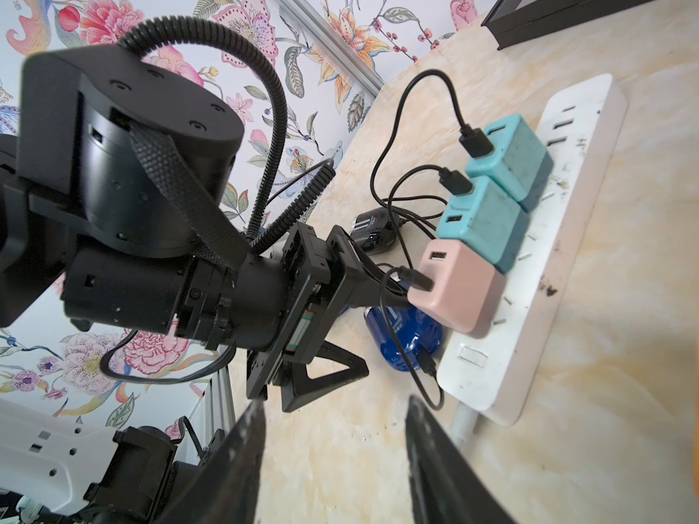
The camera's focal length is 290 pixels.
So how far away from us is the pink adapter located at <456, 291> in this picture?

~16.6cm

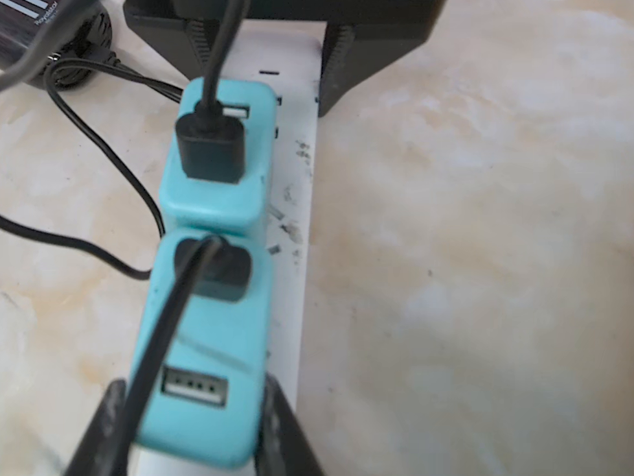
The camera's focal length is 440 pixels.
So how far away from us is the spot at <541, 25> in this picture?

~21.8cm

